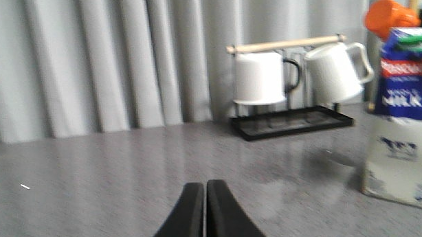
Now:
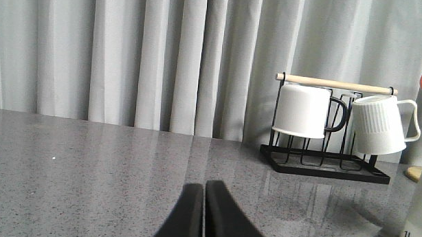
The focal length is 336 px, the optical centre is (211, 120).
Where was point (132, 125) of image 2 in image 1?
[100, 132]
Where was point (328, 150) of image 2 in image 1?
[292, 106]
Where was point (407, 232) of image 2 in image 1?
[370, 171]
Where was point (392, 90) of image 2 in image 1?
[339, 37]
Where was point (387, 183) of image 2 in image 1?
[352, 124]
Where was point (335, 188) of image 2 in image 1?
[306, 142]
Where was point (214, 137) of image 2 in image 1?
[184, 122]
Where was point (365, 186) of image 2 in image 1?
[333, 133]
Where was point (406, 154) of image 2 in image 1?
[367, 89]
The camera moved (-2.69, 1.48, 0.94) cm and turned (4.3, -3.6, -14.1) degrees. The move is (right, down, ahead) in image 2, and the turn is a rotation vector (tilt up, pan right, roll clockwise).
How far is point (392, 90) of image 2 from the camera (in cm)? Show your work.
Same point in image 1: (339, 37)
Lens distortion: small
Without the rotation = (339, 37) rotated by (-4.3, 3.6, 14.1) degrees = (376, 98)
Shift in x = 376 − 392 = -16 px
Pixels from centre = 376 − 211 = 165 px
Depth = (focal length × move right − pixels from centre × move ahead) ÷ shift = (336 × (-2.69) − 165 × 0.94) ÷ (-16) = (-903.84 − 155.1) ÷ (-16) = -1058.94 ÷ (-16) = 66.2 cm
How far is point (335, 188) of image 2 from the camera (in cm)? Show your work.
Same point in image 1: (306, 142)
Lens distortion: small
Without the rotation = (306, 142) rotated by (-4.3, 3.6, 14.1) degrees = (318, 194)
Shift in x = 318 − 335 = -17 px
Pixels from centre = 318 − 211 = 107 px
Depth = (focal length × move right − pixels from centre × move ahead) ÷ shift = (336 × (-2.69) − 107 × 0.94) ÷ (-17) = (-903.84 − 100.58) ÷ (-17) = -1004.42 ÷ (-17) = 59.1 cm
